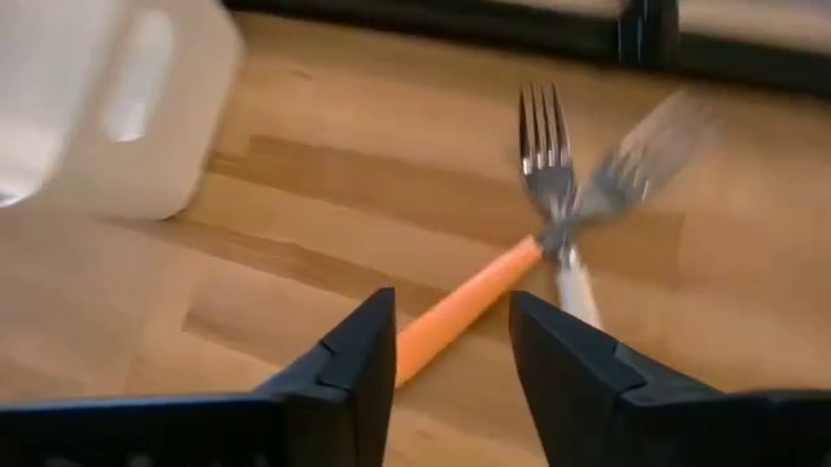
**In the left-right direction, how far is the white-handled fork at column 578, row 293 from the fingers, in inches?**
Right 2.4 in

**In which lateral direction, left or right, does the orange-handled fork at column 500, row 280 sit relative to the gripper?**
Right

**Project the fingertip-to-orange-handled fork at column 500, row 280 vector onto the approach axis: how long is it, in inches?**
3.2 in

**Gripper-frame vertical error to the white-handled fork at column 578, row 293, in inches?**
Down 1.5 in

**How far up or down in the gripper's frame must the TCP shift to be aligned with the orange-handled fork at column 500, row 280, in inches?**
Down 1.3 in

